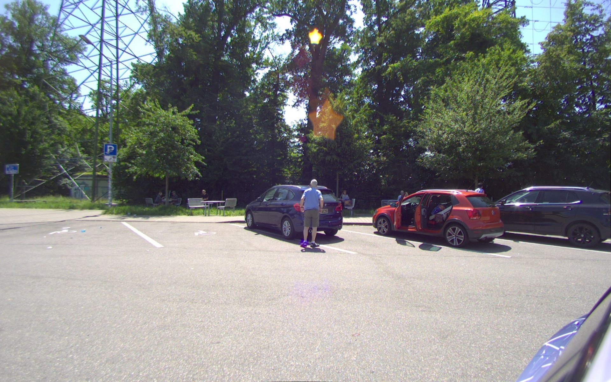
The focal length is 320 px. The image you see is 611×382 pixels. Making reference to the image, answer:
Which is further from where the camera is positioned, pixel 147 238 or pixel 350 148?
pixel 350 148

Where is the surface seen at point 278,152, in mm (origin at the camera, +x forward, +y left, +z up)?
(27636, 2005, 2984)

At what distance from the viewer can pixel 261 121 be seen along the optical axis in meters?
27.2

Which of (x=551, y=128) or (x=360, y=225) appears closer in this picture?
(x=360, y=225)

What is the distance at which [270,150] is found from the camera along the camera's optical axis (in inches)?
1101

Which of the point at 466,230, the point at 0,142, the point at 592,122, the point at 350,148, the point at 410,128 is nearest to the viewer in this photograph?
the point at 466,230

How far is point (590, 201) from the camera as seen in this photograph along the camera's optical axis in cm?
842

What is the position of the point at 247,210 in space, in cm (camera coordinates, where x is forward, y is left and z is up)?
(1182, 201, -84)

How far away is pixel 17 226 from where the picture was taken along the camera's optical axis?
11.8 metres

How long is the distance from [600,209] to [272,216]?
8.88 metres

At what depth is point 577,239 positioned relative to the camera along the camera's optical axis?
27.8 ft

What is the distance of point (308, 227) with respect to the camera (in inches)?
323

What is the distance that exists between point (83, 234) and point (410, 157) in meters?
21.2

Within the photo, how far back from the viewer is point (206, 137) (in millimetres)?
26830

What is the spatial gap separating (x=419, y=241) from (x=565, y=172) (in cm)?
1777

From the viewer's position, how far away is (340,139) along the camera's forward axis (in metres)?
18.0

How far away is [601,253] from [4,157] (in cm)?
3692

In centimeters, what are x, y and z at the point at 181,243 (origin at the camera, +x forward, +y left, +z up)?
(826, 313, -142)

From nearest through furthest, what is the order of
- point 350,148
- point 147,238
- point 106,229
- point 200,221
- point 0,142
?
1. point 147,238
2. point 106,229
3. point 200,221
4. point 350,148
5. point 0,142

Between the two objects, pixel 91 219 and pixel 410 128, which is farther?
pixel 410 128

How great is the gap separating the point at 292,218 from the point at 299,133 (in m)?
20.1

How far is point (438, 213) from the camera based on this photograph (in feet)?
29.3

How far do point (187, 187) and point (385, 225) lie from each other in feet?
76.3
